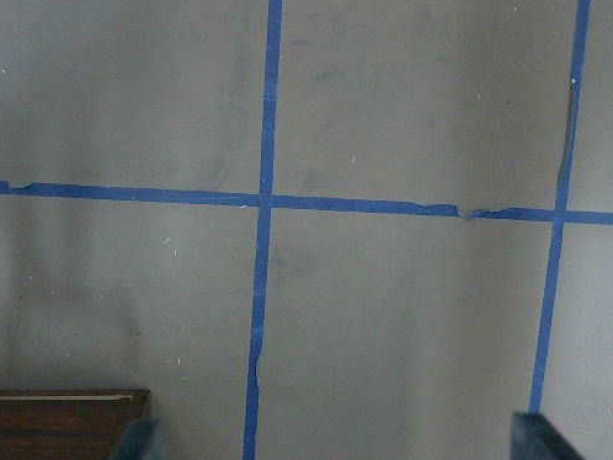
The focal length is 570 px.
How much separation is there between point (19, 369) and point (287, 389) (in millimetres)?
209

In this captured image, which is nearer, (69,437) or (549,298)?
(69,437)

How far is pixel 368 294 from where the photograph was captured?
0.46 meters

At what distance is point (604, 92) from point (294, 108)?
245mm

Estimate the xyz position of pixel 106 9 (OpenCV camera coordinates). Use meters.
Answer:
(-0.143, -0.158, 0.401)

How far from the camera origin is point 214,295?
44.4 cm

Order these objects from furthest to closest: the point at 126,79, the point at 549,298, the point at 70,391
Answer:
the point at 549,298
the point at 70,391
the point at 126,79

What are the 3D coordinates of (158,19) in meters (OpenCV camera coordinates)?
(-0.107, -0.152, 0.406)

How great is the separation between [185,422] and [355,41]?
0.33 metres

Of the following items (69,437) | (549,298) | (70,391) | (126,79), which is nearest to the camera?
(69,437)

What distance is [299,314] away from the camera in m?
0.45

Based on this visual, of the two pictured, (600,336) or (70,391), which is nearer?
(70,391)

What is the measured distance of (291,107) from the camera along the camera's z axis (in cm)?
42.7

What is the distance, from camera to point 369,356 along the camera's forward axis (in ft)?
1.53

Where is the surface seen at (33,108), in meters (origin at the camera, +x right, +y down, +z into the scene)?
(-0.197, -0.088, 0.406)

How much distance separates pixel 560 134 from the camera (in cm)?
45.4

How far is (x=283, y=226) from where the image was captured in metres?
0.44

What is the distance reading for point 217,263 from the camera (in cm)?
44.0

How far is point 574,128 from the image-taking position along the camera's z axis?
45.5 centimetres

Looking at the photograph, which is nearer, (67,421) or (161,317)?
(67,421)

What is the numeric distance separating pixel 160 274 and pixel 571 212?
0.33 metres

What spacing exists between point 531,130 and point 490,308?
5.71 inches

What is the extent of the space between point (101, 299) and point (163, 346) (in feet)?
0.20
